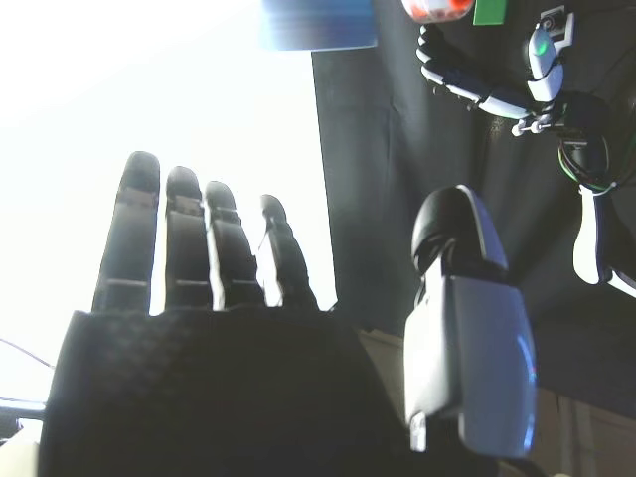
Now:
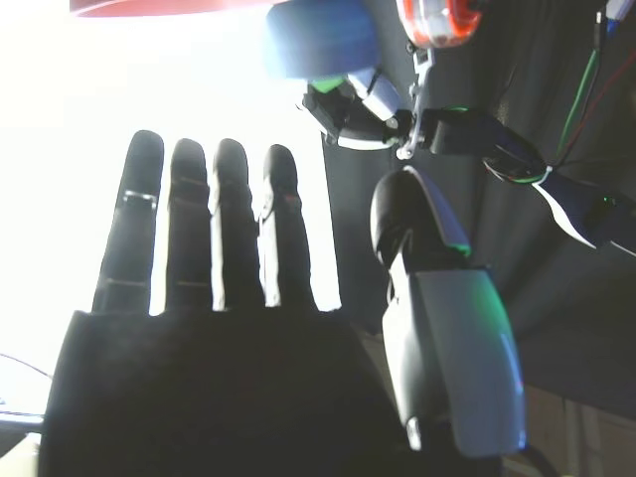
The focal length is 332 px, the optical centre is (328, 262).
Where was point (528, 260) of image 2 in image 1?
[523, 259]
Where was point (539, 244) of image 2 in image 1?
[534, 243]
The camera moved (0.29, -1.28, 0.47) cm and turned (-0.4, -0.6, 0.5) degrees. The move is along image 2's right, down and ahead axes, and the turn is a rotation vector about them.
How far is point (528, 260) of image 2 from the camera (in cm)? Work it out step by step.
Match in image 1: (523, 259)
Lens distortion: small
Corrected for the turn = (523, 259) rotated by (0.4, 0.6, -0.5) degrees = (528, 255)
Shift in y = 255 − 260 = -5 px, too small to triangulate
Depth by eye ≈ 84.2 cm
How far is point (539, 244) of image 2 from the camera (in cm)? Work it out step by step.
Match in image 1: (534, 243)
Lens distortion: small
Corrected for the turn = (534, 243) rotated by (0.4, 0.6, -0.5) degrees = (539, 239)
Shift in y = 239 − 244 = -5 px, too small to triangulate
Depth by eye ≈ 81.1 cm
